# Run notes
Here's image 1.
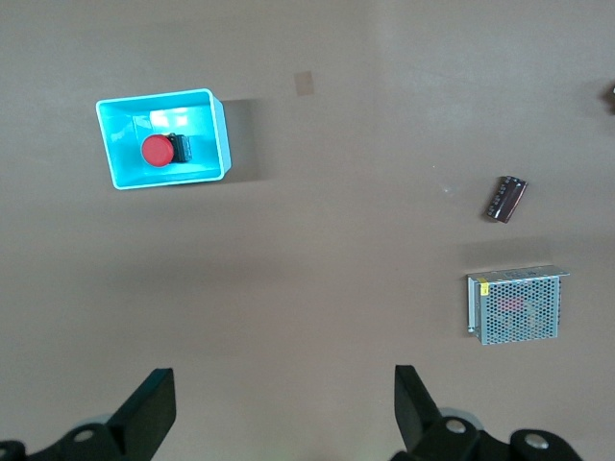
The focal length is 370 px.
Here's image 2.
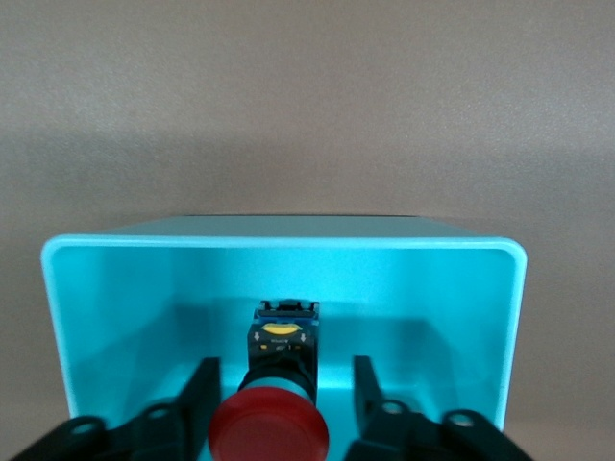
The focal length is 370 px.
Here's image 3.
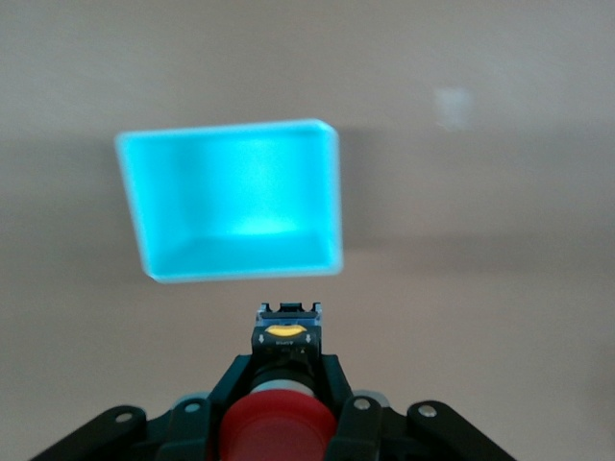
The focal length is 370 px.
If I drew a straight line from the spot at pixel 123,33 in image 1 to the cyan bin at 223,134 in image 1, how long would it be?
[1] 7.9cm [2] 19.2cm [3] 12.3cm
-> 2
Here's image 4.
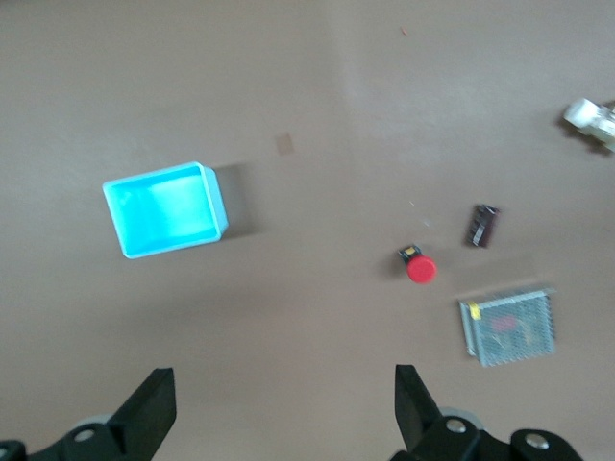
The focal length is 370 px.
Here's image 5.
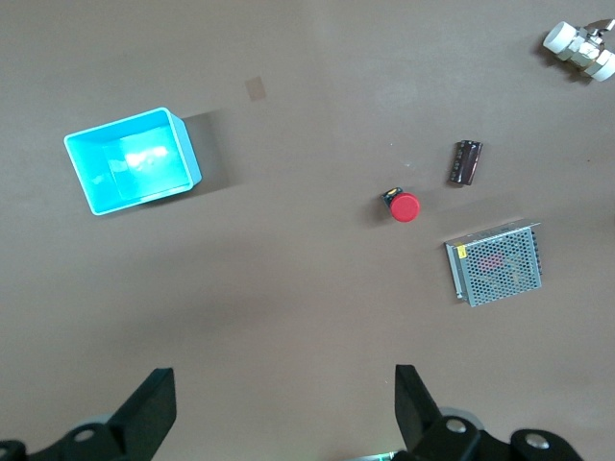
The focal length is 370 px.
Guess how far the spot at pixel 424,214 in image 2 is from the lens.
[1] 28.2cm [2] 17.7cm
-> 2
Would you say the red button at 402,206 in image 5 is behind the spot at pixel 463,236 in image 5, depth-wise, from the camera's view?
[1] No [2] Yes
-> 1
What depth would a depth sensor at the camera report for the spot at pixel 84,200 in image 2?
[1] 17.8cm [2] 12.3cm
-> 1
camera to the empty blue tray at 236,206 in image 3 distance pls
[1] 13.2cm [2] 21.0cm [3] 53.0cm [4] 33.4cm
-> 4
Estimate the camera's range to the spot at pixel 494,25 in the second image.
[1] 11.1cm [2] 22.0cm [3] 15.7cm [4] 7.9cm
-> 3
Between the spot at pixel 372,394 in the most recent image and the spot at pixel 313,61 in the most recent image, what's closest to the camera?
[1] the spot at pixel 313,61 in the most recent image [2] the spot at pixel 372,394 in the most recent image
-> 1
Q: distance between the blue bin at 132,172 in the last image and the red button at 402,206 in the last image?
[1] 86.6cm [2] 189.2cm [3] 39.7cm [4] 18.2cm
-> 3
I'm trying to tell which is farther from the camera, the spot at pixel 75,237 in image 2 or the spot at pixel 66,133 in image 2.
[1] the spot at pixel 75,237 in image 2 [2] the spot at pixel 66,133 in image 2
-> 2
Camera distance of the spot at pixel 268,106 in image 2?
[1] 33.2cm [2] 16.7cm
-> 2
